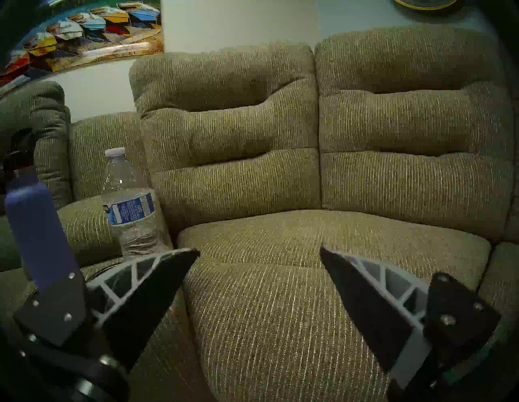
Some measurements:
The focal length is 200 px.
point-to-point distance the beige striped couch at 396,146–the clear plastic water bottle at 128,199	68.3 cm
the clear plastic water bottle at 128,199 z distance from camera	25.0 cm
